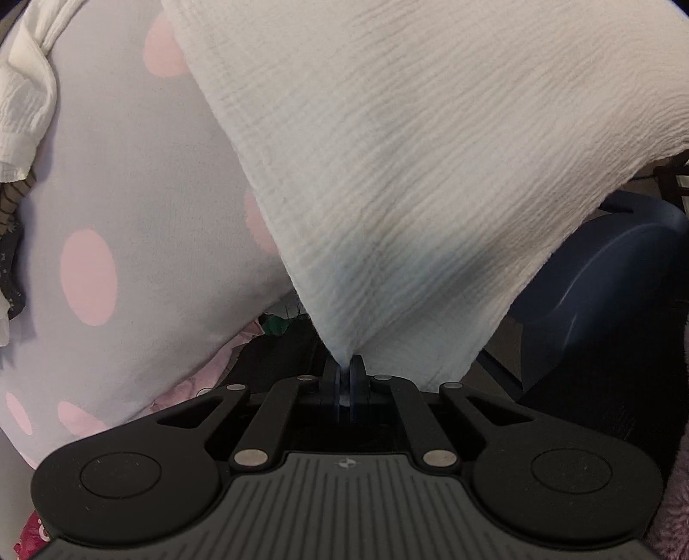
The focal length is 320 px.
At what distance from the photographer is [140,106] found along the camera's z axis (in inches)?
6.25

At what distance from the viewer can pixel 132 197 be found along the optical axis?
177mm

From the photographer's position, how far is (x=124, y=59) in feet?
0.482

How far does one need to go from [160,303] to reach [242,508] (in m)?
0.191

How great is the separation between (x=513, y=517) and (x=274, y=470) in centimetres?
4.7

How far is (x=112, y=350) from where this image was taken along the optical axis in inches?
8.21

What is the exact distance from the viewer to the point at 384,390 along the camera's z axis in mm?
103

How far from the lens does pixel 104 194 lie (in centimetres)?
17.5

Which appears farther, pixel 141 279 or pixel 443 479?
pixel 141 279

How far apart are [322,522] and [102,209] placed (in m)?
0.239

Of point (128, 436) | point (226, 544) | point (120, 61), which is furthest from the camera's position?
point (120, 61)

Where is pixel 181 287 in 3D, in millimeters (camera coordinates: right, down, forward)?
(-109, 0, 194)

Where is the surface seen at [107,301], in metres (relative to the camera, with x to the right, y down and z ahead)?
(-0.183, 0.010, 0.197)

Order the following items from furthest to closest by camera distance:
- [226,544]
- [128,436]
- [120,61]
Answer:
[120,61] → [128,436] → [226,544]

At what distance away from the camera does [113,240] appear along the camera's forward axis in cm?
18.4

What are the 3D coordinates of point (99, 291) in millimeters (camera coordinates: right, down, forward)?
(-191, 3, 195)

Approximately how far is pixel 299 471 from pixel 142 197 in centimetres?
20.0

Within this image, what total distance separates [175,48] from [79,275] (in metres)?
0.186

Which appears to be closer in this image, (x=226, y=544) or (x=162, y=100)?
(x=226, y=544)

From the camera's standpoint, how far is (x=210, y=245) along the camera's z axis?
0.187m

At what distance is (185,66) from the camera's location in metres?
0.153

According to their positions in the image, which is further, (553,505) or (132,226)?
(132,226)

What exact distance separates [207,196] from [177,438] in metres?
0.155
